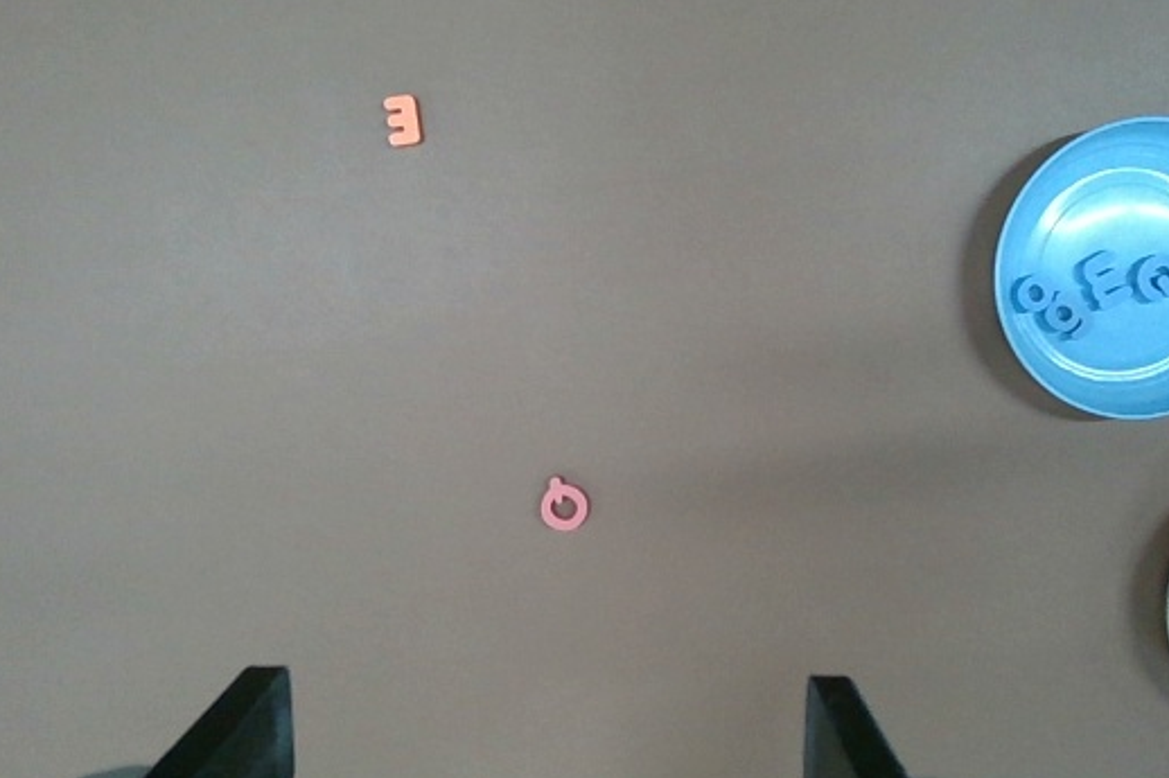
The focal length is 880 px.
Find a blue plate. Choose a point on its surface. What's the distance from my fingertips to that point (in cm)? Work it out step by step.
Where the fingertips would meet: at (550, 716), depth ~ 16.4 cm
Blue plate: at (1147, 242), depth ~ 58.6 cm
Ahead = object depth - fingertip depth = 58.6 - 16.4 = 42.2 cm
Right of the fingertips ~ 37.7 cm
Down from the fingertips ~ -15.9 cm
Total distance = sqrt(ahead**2 + right**2 + down**2) = sqrt(42.2**2 + 37.7**2 + (-15.9)**2) = 58.8 cm
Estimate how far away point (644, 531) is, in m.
0.618
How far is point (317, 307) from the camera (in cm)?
59.9
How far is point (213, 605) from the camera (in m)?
0.624
